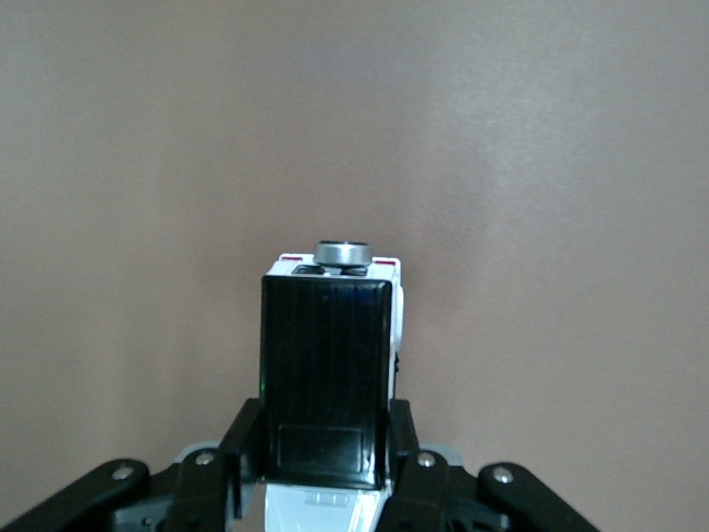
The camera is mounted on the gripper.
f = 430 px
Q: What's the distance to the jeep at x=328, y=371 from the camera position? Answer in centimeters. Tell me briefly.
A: The depth of the jeep at x=328, y=371 is 13.1 cm.
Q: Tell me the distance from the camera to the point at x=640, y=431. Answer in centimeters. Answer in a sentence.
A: Measured from the camera, the point at x=640, y=431 is 18.2 cm away.
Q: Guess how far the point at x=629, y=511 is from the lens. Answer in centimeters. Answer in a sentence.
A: Along the camera's viewing axis, the point at x=629, y=511 is 18.4 cm out.
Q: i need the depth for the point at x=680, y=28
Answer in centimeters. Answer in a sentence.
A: Looking through the camera, the point at x=680, y=28 is about 17.3 cm away.
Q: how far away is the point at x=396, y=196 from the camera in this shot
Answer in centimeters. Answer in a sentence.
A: Measured from the camera, the point at x=396, y=196 is 18.6 cm away.
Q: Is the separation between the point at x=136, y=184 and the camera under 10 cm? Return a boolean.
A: False
